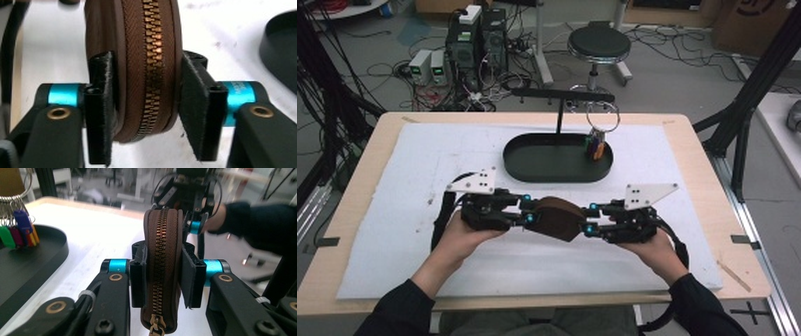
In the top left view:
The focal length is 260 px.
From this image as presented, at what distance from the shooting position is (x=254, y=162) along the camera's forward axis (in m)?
0.068

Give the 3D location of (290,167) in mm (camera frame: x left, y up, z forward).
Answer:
(-30, -18, 57)

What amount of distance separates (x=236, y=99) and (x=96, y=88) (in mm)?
46

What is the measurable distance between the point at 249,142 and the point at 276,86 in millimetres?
247

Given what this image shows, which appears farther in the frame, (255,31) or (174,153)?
(255,31)

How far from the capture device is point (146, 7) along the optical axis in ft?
0.333

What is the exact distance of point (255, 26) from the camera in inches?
15.21

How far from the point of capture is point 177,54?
10.5 centimetres

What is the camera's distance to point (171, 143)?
23.4 centimetres

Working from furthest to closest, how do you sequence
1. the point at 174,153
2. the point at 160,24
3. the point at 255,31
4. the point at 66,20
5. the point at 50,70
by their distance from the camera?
the point at 66,20
the point at 255,31
the point at 50,70
the point at 174,153
the point at 160,24

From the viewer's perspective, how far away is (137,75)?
102 millimetres

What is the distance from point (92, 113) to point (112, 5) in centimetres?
4.8

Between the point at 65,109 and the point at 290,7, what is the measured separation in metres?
0.451

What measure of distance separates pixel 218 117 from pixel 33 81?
27.2cm

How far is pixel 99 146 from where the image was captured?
8.3cm

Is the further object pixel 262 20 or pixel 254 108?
pixel 262 20

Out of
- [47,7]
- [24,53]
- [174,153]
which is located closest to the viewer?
[174,153]

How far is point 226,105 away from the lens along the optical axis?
85 millimetres

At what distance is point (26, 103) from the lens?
0.274 m

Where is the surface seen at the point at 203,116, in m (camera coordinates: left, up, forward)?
(-0.018, -0.011, 0.086)

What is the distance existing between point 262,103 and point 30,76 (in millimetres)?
292

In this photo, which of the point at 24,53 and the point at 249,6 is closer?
the point at 24,53

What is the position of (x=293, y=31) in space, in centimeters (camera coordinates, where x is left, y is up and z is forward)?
(-19.7, 7.2, 36.9)
